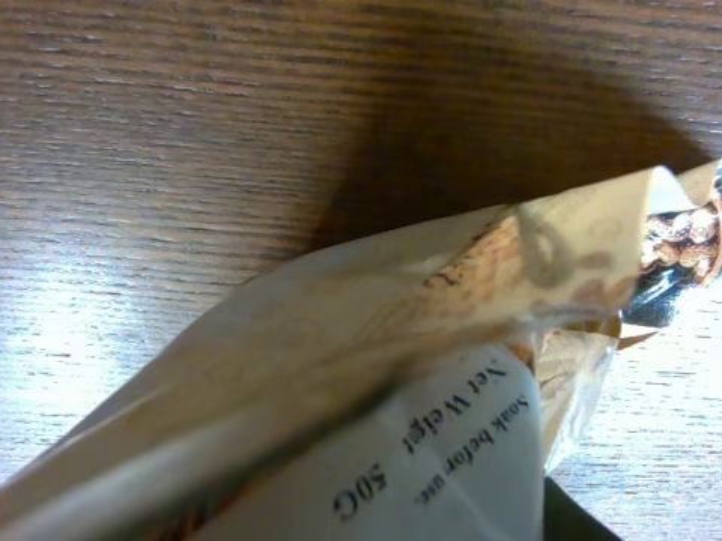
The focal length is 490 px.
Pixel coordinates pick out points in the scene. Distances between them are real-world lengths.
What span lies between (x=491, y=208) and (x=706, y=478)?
103mm

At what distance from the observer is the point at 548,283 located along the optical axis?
8.6cm

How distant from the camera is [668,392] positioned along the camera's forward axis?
114 mm

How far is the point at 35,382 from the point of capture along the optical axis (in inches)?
4.41

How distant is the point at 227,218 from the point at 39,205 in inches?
1.40

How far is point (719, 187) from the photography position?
0.283ft

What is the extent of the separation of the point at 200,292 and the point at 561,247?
2.76 inches

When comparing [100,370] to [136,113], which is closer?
[136,113]

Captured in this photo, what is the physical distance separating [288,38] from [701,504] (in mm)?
157

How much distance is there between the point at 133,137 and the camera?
0.084 meters

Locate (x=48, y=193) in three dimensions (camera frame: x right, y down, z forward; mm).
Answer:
(-58, -14, 89)

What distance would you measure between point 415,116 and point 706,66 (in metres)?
0.047

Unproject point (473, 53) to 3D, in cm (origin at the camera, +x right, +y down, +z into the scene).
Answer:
(1.8, -3.4, 7.7)

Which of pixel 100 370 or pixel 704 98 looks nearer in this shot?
pixel 704 98

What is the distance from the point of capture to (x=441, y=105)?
8.2 cm

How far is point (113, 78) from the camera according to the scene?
7.9 centimetres

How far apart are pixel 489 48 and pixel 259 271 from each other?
0.057m

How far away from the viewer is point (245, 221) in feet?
0.302

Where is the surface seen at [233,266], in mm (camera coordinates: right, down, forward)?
(-25, -1, 97)

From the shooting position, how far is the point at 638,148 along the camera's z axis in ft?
0.279
